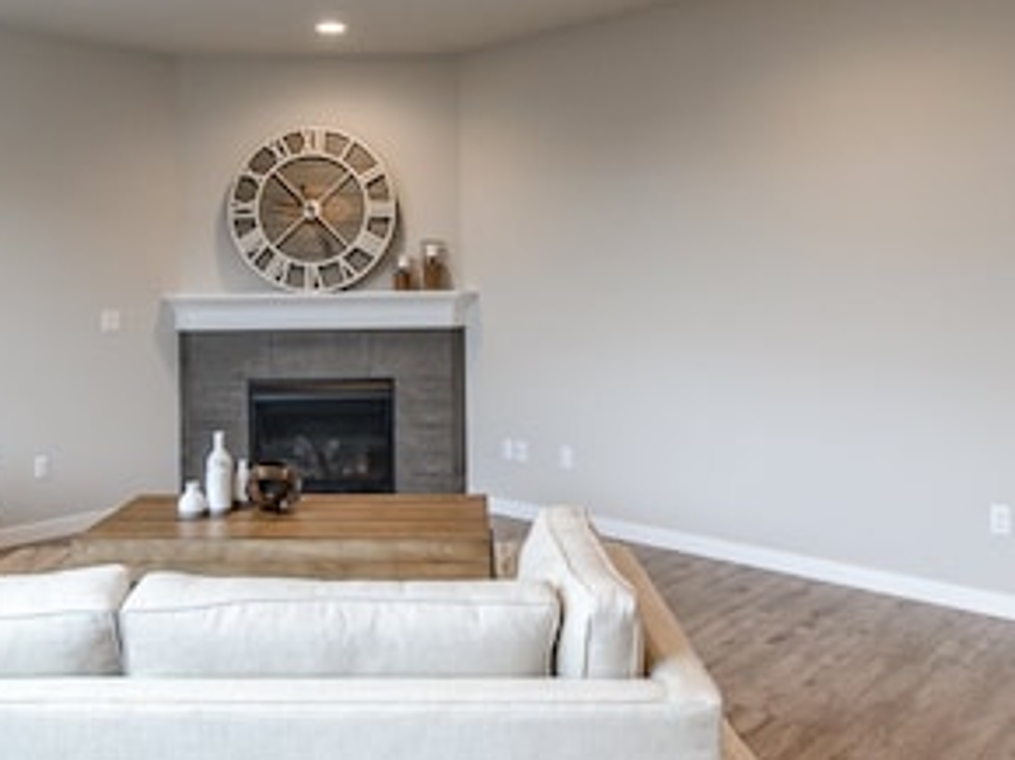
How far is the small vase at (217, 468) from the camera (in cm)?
379.4
